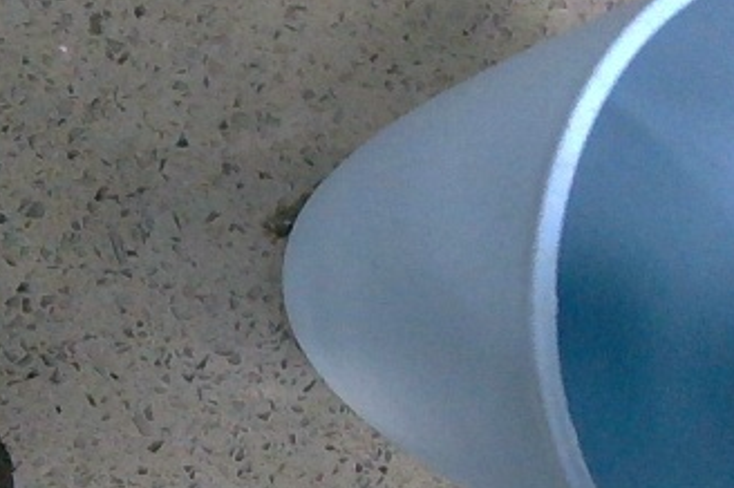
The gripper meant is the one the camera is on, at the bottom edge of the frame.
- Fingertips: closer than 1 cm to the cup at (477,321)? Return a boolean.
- false
